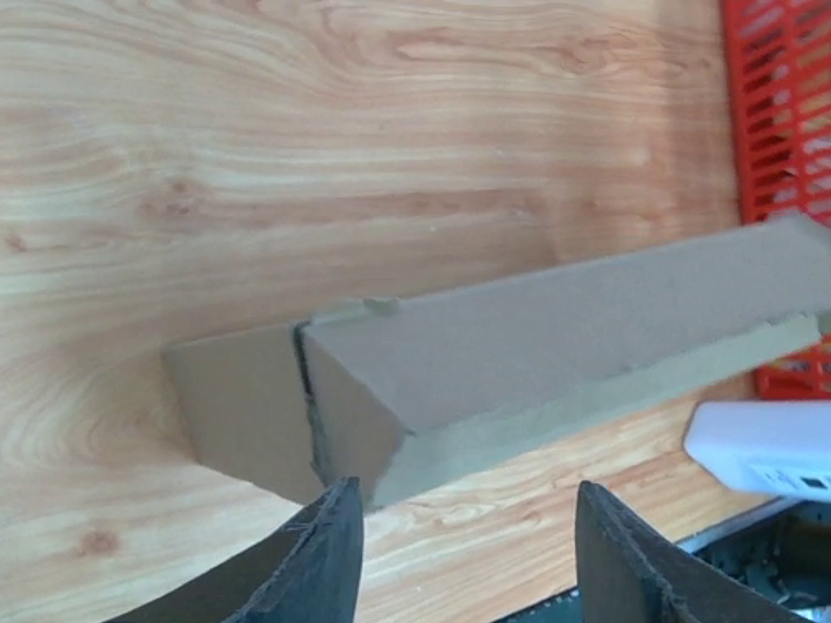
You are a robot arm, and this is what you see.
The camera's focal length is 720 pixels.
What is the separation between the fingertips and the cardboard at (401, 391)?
4.1 cm from the fingertips.
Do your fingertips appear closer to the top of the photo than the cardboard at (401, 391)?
No.
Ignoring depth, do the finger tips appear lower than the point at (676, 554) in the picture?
No.
